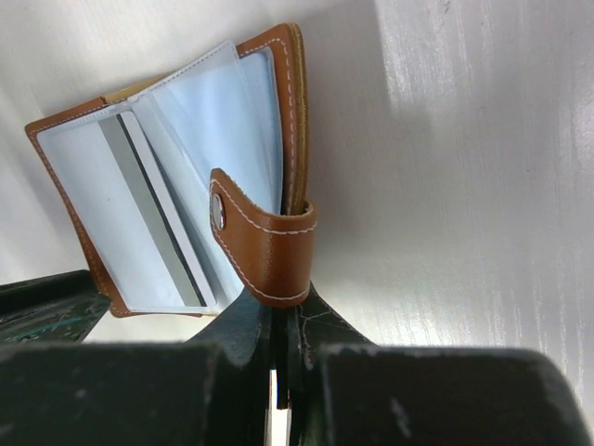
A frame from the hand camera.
> How far apart are the spot at pixel (563, 326) and the spot at pixel (115, 321) in real space, point to point? Reply in plain English.
Close to 0.230 m.
> How far apart are the spot at pixel (264, 116) and the spot at pixel (484, 373) in real space, point to point? Reply in plain English.
Close to 0.100 m.
> How far apart are the spot at pixel (537, 156) and the spot at pixel (593, 59) in real space, point to point? Reply in plain English.
Close to 0.023 m.
> From where this photo was taken, how far away is the spot at pixel (484, 373)? Reply in plain English.
About 0.032 m.
> From the camera, how far is the spot at pixel (229, 207)? Reply in plain English.
It's roughly 0.103 m from the lens.
> Work out how far the spot at pixel (115, 321) is from the camera's viewpoint. Reply in plain English.
Depth: 0.244 m.
> Who's closer to the camera, the spot at pixel (264, 116) or the spot at pixel (593, 59)? Reply in plain English.
Going with the spot at pixel (593, 59).
